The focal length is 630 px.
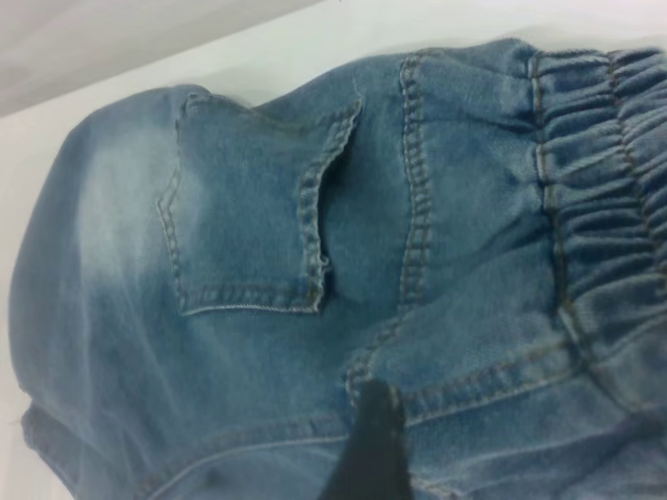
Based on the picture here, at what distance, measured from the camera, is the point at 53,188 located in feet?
1.483

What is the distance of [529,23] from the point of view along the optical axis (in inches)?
10.36

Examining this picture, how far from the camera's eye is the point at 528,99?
23.1 centimetres

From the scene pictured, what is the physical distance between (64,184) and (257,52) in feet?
0.546

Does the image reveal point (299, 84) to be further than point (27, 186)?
No

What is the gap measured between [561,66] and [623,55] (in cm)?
2.0

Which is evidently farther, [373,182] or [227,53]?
[227,53]

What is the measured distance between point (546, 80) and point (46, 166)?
51.2 cm

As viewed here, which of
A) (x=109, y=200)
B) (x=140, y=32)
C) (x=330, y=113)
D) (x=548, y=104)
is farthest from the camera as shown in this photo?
(x=140, y=32)

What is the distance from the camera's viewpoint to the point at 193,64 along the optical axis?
1.470ft

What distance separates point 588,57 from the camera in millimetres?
224

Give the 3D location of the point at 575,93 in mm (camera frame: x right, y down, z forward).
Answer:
(87, -57, 224)

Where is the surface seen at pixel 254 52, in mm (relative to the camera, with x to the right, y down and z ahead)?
(-46, -127, 397)

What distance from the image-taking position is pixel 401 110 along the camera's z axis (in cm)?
27.2

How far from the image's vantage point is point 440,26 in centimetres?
29.6

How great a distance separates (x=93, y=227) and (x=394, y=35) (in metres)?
0.226

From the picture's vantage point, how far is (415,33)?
1.005 ft
